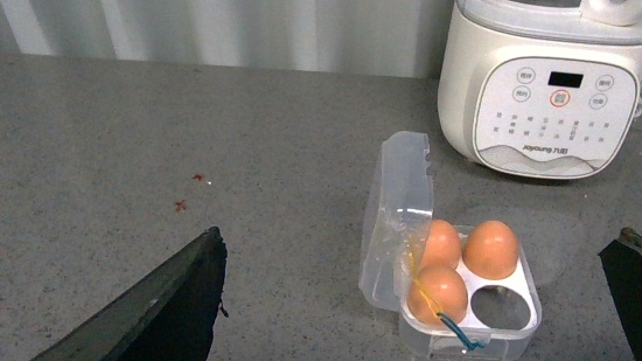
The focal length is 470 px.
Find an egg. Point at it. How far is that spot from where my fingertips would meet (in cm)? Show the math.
Where the fingertips would meet: at (413, 245), depth: about 10.2 cm
Egg: at (492, 248), depth: about 35.2 cm
Forward = object depth - fingertip depth = 35.2 - 10.2 = 25.0 cm
Right of the fingertips: about 8.1 cm
Down from the fingertips: about 5.5 cm
Total distance = sqrt(forward^2 + right^2 + down^2) = sqrt(25.0^2 + 8.1^2 + 5.5^2) = 26.8 cm
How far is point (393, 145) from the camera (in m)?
0.316
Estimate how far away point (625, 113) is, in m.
0.445
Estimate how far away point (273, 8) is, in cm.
68.0
